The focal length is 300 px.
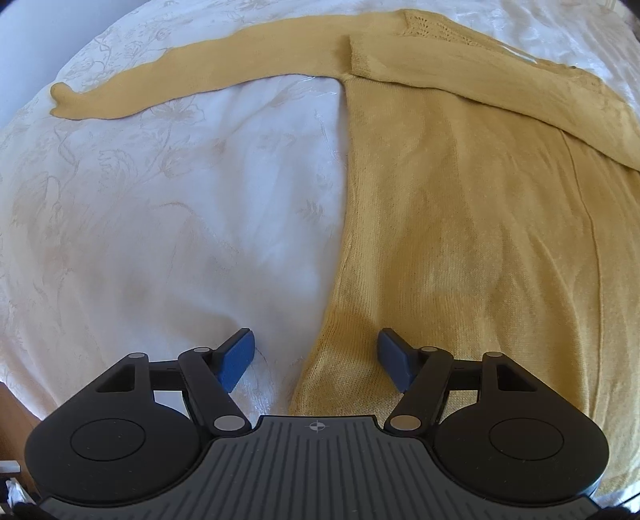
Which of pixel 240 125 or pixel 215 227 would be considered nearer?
pixel 215 227

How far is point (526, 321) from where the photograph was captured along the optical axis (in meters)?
0.140

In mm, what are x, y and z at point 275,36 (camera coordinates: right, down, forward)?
(-48, -255, 253)

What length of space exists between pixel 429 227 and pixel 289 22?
0.305 meters

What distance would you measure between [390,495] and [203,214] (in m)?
0.177

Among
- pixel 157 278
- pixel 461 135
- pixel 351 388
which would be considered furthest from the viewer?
pixel 461 135

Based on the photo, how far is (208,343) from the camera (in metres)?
0.148

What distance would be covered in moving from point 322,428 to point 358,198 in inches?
5.52

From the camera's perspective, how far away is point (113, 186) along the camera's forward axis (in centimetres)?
17.8

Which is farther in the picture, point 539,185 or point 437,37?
point 437,37

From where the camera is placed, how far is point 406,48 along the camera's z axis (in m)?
0.232

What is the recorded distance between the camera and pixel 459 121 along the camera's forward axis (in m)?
0.196

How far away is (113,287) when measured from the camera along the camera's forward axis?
150 mm

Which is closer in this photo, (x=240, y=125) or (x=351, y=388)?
(x=351, y=388)

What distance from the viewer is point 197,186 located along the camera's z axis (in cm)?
18.6

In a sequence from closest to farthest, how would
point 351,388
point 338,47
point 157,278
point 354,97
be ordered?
point 351,388 < point 157,278 < point 354,97 < point 338,47

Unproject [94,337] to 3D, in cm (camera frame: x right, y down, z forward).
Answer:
(-14.5, 4.6, 14.7)

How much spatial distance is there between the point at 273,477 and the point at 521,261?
177mm

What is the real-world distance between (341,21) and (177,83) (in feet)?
0.650

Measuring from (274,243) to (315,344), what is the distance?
6.3 cm

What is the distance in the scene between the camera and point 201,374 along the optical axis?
8.1 centimetres

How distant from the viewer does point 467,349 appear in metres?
0.136

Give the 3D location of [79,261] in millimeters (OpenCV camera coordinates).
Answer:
(-161, -3, 151)
